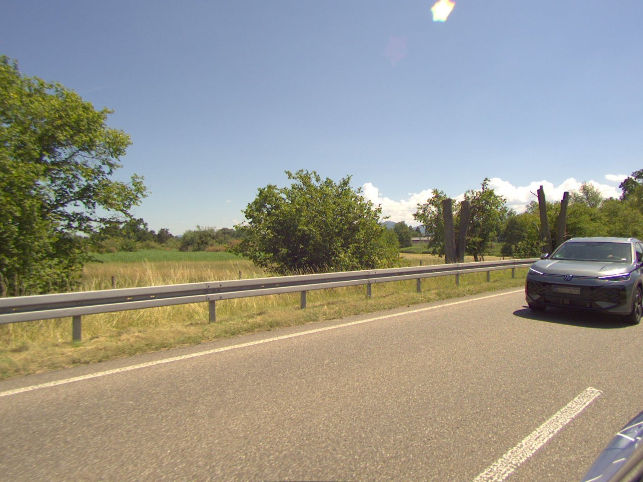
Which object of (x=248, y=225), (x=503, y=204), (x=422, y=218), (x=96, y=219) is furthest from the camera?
(x=422, y=218)

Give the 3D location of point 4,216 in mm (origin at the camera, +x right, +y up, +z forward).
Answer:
(-5954, 437, 7308)

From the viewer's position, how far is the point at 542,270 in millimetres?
8316

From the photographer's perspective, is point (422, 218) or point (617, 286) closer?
point (617, 286)

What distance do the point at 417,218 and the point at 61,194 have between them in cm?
4081

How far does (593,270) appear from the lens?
7.39 m

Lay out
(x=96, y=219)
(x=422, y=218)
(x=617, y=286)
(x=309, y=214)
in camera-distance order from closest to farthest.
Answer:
(x=617, y=286) < (x=96, y=219) < (x=309, y=214) < (x=422, y=218)

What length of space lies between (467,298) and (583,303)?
2742 millimetres

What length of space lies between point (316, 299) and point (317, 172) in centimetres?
684

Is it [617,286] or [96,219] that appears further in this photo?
[96,219]

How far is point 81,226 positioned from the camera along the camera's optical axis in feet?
34.7

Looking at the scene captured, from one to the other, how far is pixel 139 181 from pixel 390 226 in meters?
9.66

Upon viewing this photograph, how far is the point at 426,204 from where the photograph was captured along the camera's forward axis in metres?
44.7

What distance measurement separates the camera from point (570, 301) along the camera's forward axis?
750 centimetres

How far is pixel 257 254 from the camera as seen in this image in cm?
1497

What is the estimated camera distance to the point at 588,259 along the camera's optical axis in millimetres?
8102

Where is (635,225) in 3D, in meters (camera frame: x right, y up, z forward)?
(35.95, 1.77, 46.78)

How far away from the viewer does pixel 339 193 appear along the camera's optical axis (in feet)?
52.5

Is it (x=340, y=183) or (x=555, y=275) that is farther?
(x=340, y=183)

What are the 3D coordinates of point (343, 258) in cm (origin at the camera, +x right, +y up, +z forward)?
(75, -60, 1409)

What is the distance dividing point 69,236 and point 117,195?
61.8 inches

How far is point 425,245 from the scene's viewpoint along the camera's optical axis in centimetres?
4406

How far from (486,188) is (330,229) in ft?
112
